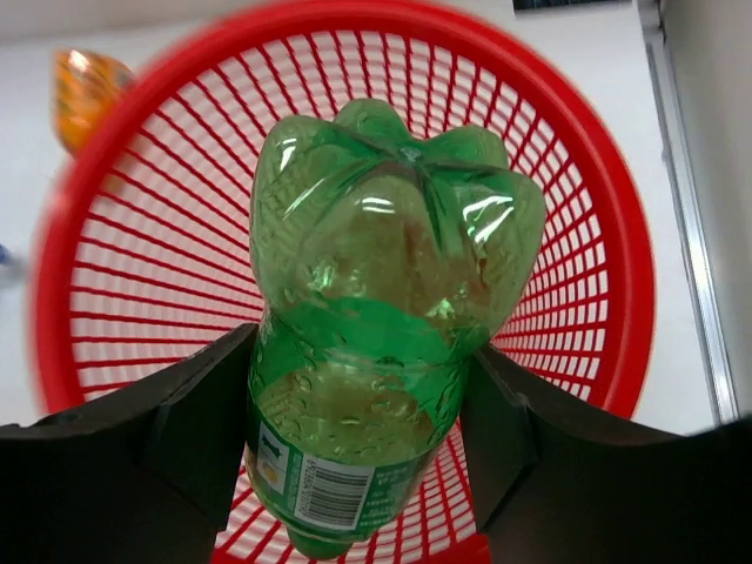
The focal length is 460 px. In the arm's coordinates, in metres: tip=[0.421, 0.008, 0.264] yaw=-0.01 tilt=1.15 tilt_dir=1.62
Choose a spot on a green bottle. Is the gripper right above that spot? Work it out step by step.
Green bottle: at (395, 241)
Where the gripper would land: (356, 340)
Gap right in the image ≈ 0.017 m
Gap up in the image ≈ 0.012 m
Image right, in the arm's axes = (cos(yaw), sin(yaw)) = (cos(-0.01), sin(-0.01)) = (1.000, -0.010)
Image up, in the arm's axes = (-sin(yaw), cos(yaw)) = (0.010, 1.000)
Move = gap right * image right + gap up * image up = 0.017 * (1.000, -0.010) + 0.012 * (0.010, 1.000) = (0.017, 0.012) m
New position = tip + move = (0.421, 0.008) + (0.017, 0.012) = (0.438, 0.020) m
Length of the move = sqrt(0.017^2 + 0.012^2) = 0.021 m
Lined up (within 0.02 m)? 0.021 >= 0.02, so no
